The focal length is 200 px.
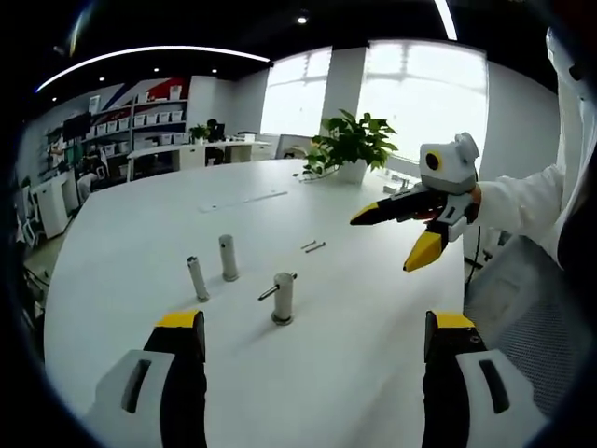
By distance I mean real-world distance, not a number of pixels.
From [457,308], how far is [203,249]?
458 mm

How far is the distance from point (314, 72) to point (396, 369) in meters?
3.893

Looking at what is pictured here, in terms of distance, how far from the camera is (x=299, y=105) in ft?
10.288

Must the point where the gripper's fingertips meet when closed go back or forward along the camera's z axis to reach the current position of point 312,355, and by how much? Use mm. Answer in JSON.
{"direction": "forward", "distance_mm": 64}

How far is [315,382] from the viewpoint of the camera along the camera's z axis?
0.492 feet

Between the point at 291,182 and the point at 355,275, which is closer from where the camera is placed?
the point at 355,275

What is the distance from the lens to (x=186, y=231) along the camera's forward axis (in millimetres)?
352

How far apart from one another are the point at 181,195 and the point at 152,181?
1.037 feet

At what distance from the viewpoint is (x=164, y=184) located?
615 millimetres

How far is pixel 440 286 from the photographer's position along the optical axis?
11.97 inches

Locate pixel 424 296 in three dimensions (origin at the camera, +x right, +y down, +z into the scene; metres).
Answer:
(0.191, 0.115, 0.278)

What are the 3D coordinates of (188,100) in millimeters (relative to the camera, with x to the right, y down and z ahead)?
(-3021, -3153, 3408)

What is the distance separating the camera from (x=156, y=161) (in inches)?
110.46

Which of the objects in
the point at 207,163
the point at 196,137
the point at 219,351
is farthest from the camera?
the point at 207,163

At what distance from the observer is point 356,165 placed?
894mm

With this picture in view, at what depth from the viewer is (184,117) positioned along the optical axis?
3559mm

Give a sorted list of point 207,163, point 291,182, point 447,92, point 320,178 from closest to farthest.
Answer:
point 291,182 < point 320,178 < point 447,92 < point 207,163

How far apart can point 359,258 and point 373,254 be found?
0.038 metres

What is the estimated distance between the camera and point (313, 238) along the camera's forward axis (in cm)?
40.5

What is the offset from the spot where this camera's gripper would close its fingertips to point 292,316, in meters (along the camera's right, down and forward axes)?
(-0.026, 0.048, 0.105)

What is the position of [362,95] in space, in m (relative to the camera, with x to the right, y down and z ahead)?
(0.726, -1.879, 2.280)

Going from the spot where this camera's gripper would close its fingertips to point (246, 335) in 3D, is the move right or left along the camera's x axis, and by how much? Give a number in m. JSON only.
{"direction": "left", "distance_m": 0.075}

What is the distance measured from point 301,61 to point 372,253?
161.15 inches

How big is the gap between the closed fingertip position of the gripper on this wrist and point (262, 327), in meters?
0.120

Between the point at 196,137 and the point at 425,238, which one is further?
the point at 196,137

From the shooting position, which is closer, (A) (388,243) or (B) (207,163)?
(A) (388,243)

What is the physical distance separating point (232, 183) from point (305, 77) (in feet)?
11.207
